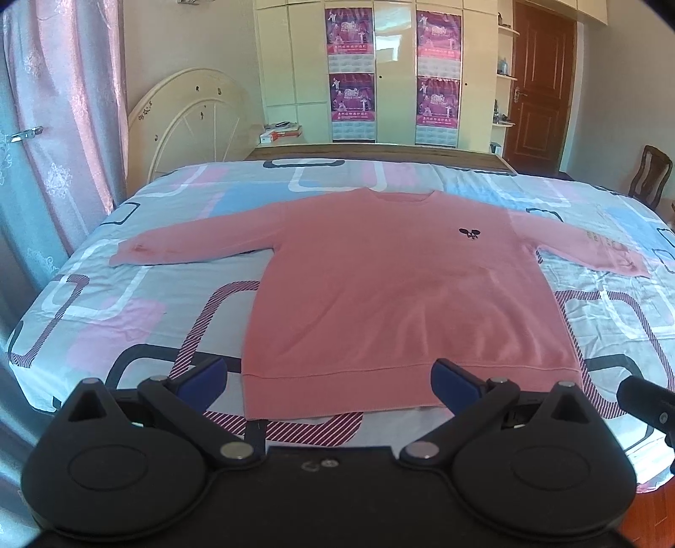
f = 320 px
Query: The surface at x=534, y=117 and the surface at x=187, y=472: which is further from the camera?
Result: the surface at x=534, y=117
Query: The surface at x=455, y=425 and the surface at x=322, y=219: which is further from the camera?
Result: the surface at x=322, y=219
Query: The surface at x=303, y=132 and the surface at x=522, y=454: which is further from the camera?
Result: the surface at x=303, y=132
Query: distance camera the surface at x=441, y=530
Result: 3.8 centimetres
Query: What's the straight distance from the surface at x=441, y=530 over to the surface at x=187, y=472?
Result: 4.8 centimetres
